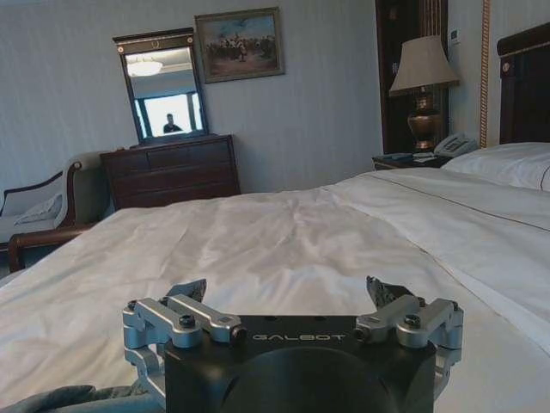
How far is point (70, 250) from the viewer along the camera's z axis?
1.06 metres

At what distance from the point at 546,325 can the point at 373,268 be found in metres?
0.28

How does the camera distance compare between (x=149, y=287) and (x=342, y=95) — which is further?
(x=342, y=95)

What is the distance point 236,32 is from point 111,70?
4.083 feet

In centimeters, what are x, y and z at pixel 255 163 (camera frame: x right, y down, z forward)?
(-15.5, -47.2, 348.1)

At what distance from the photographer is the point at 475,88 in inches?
79.17

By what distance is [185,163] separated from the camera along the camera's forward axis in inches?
116.71

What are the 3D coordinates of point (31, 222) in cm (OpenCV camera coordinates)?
(-199.7, 11.4, 278.2)

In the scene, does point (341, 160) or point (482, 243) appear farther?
point (341, 160)

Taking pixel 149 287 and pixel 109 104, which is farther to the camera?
pixel 109 104

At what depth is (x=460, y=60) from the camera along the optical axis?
211.5cm

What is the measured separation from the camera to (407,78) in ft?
6.91

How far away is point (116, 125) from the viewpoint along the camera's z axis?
3.29 meters

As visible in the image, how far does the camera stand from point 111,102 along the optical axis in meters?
3.24

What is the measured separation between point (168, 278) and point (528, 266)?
0.67m

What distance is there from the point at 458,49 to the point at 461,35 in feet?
0.26

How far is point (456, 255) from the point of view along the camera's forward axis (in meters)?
0.64

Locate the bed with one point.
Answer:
(284, 242)
